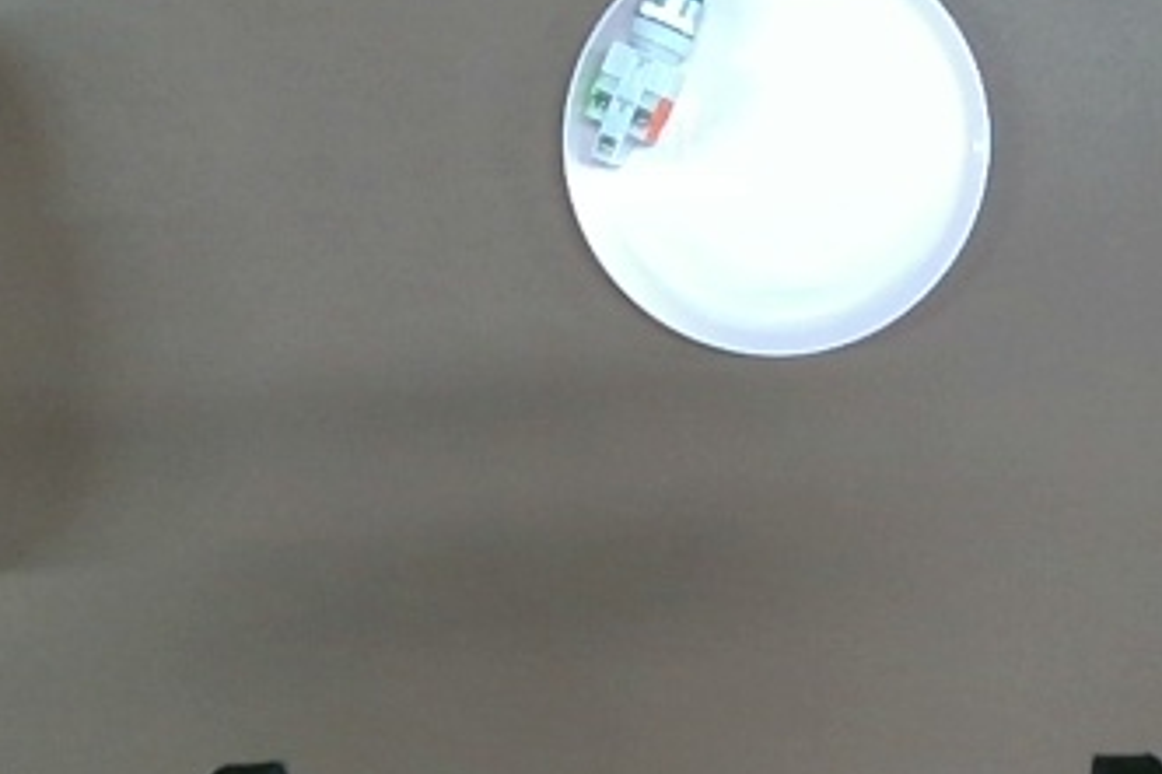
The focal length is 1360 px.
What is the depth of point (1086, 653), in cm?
61.7
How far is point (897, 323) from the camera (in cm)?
60.7
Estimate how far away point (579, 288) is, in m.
0.609
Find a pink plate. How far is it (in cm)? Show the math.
Pixel: (845, 232)
Edge pixels: (565, 141), (992, 141)
Apparent size = 992 − 565 = 427 px
Physical size ≈ 18.4 cm
Distance = focal length × physical size ÷ apparent size = 1360 × 18.4 ÷ 427 = 58.6 cm
